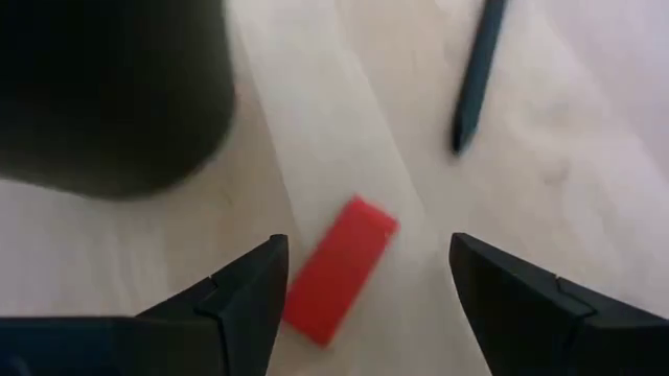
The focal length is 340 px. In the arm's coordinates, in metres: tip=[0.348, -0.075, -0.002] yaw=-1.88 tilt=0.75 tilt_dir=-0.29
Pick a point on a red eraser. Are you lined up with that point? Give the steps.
Red eraser: pixel (340, 268)
Going straight down, the gripper lands at: (367, 251)
Offset right in the picture ≈ -0.010 m
Offset up in the picture ≈ -0.006 m
Picture right, in the arm's axes = (cos(yaw), sin(yaw)) = (cos(-1.88), sin(-1.88)) = (-0.304, -0.953)
Picture up, in the arm's axes = (-sin(yaw), cos(yaw)) = (0.953, -0.304)
Move = offset right × picture right + offset up × picture up = -0.010 × (-0.304, -0.953) + (-0.006) × (0.953, -0.304) = (-0.003, 0.011) m
New position = tip + move = (0.348, -0.075) + (-0.003, 0.011) = (0.345, -0.064) m
Length of the move = √((-0.003)² + 0.011²) = 0.011 m
Lined up (within 0.02 m)? 0.011 < 0.02, so yes
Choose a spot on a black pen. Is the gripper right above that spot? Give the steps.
Black pen: pixel (476, 77)
Going straight down, the gripper lands at: (367, 251)
Offset right in the picture ≈ 0.047 m
Offset up in the picture ≈ 0.071 m
Picture right, in the arm's axes = (cos(yaw), sin(yaw)) = (cos(-1.88), sin(-1.88)) = (-0.304, -0.953)
Picture up, in the arm's axes = (-sin(yaw), cos(yaw)) = (0.953, -0.304)
Move = offset right × picture right + offset up × picture up = 0.047 × (-0.304, -0.953) + 0.071 × (0.953, -0.304) = (0.053, -0.066) m
New position = tip + move = (0.348, -0.075) + (0.053, -0.066) = (0.401, -0.141) m
Length of the move = √(0.053² + (-0.066)²) = 0.085 m
Lined up (within 0.02 m)? 0.085 ≥ 0.02, so no
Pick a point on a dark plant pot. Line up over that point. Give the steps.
Dark plant pot: pixel (105, 94)
Going straight down, the gripper lands at: (367, 251)
Offset right in the picture ≈ -0.061 m
Offset up in the picture ≈ 0.024 m
Picture right, in the arm's axes = (cos(yaw), sin(yaw)) = (cos(-1.88), sin(-1.88)) = (-0.304, -0.953)
Picture up, in the arm's axes = (-sin(yaw), cos(yaw)) = (0.953, -0.304)
Move = offset right × picture right + offset up × picture up = -0.061 × (-0.304, -0.953) + 0.024 × (0.953, -0.304) = (0.041, 0.051) m
New position = tip + move = (0.348, -0.075) + (0.041, 0.051) = (0.389, -0.024) m
Length of the move = √(0.041² + 0.051²) = 0.065 m
Lined up to begin with (within 0.02 m)? 0.065 ≥ 0.02, so no
